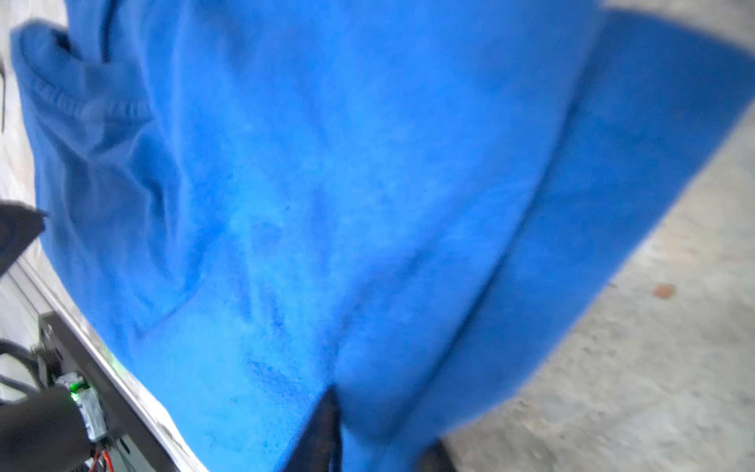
[INFO] the blue garment at pixel [347, 194] distance (gripper tips): 69 mm
